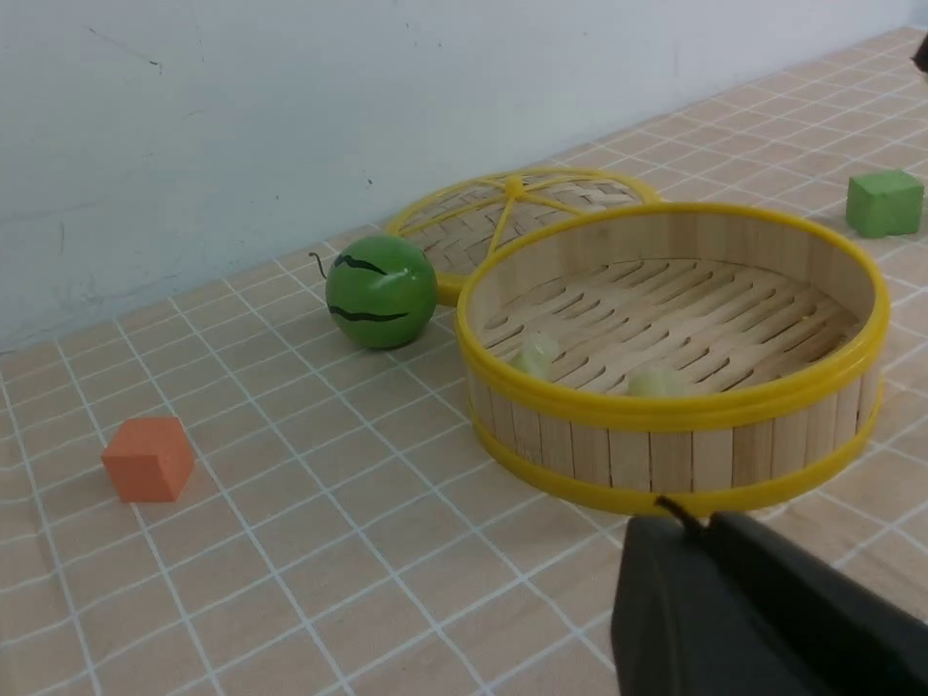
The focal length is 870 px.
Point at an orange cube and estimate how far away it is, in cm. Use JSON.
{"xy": [147, 455], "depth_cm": 48.7}
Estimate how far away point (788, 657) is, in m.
0.09
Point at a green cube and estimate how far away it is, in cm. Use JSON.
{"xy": [886, 191], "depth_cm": 58.3}
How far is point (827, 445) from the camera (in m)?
0.41
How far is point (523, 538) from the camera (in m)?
0.43
